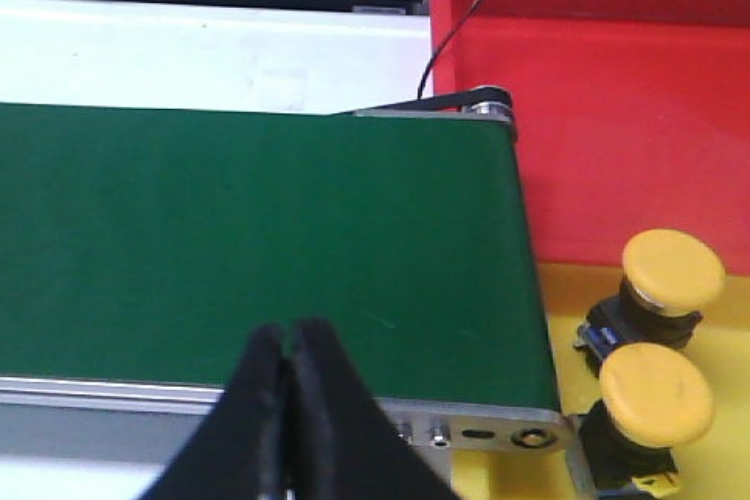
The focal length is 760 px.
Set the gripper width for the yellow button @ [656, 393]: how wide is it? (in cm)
Around 3.6 cm
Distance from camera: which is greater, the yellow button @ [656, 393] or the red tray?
The red tray
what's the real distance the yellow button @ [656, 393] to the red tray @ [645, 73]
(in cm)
Around 28.8 cm
